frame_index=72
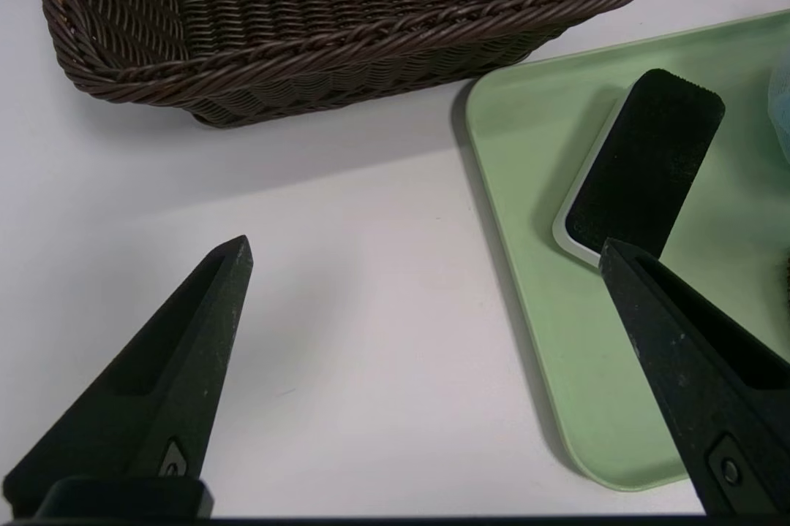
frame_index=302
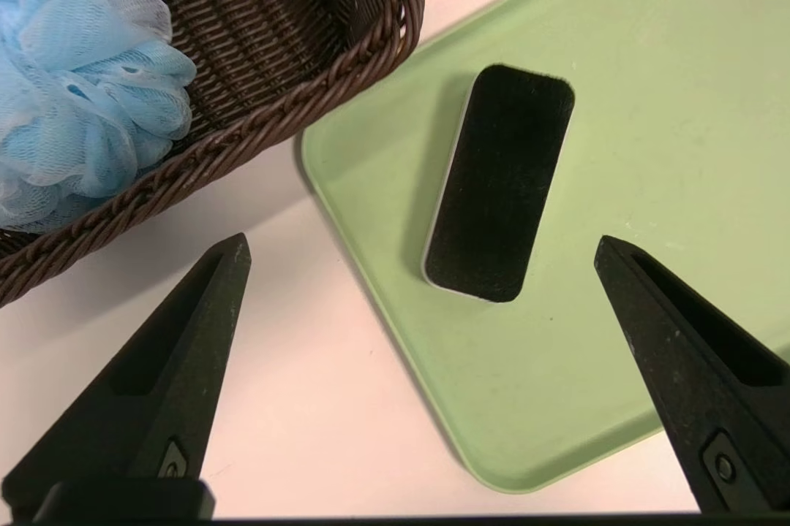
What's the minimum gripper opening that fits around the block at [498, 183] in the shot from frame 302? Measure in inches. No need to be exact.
2 inches.
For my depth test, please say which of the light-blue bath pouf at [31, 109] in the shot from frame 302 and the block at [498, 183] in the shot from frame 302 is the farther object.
The block.
